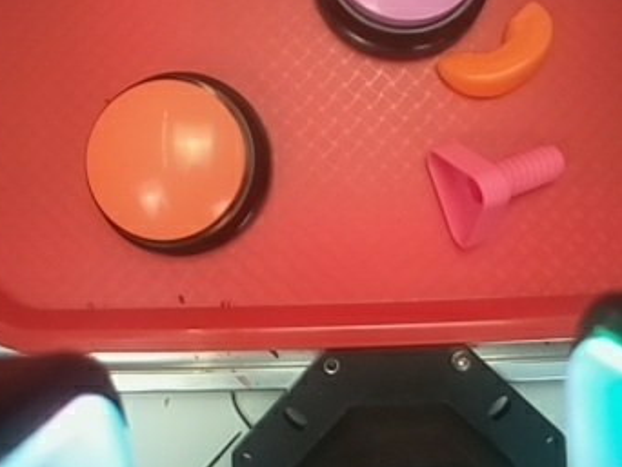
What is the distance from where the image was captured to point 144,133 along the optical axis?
25.8 centimetres

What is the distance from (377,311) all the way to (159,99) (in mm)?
139

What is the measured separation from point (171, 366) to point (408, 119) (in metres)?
0.167

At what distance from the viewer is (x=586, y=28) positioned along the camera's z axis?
287 mm

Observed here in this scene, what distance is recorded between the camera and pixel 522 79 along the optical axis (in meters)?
0.280

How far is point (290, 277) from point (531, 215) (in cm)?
12.3

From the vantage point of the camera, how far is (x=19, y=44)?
300 mm

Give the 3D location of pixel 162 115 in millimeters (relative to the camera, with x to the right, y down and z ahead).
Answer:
(-64, -50, 257)

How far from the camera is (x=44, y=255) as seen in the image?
0.301 m

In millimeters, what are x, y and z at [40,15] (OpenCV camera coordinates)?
(-138, -110, 299)

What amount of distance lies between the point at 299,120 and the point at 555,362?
0.172 metres

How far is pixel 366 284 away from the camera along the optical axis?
0.294 meters

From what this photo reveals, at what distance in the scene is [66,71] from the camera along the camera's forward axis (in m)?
0.299

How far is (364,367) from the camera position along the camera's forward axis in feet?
0.920

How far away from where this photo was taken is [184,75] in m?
0.282

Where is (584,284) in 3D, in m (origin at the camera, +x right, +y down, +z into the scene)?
(0.135, 0.026, 0.290)

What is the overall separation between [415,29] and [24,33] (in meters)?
0.197

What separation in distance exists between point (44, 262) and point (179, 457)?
4.53 inches
